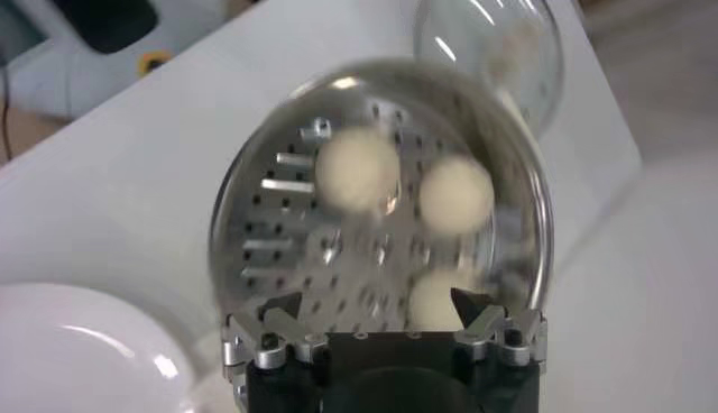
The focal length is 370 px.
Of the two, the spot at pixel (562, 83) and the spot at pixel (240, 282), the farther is the spot at pixel (562, 83).
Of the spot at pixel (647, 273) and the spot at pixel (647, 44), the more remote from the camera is the spot at pixel (647, 44).
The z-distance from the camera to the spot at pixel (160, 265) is 414 mm.
